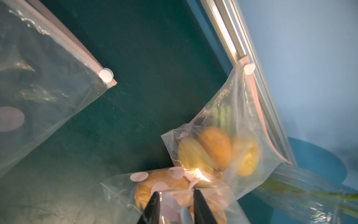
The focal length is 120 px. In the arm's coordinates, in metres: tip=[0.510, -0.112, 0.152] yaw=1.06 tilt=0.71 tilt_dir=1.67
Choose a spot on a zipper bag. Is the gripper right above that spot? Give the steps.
Zipper bag: at (174, 184)
Going straight down, the gripper lands at: (131, 148)
Gap right in the picture ≈ 0.030 m
Gap up in the picture ≈ -0.029 m
Picture right, in the arm's axes = (cos(yaw), sin(yaw)) = (cos(1.06), sin(1.06)) = (0.489, 0.872)
Picture up, in the arm's axes = (-sin(yaw), cos(yaw)) = (-0.872, 0.489)
Move = gap right × picture right + gap up × picture up = 0.030 × (0.489, 0.872) + (-0.029) × (-0.872, 0.489) = (0.040, 0.012) m
New position = tip + move = (0.510, -0.112) + (0.040, 0.012) = (0.550, -0.100) m
Length of the move = √(0.040² + 0.012²) = 0.042 m
Lined up (within 0.02 m)? 0.042 ≥ 0.02, so no
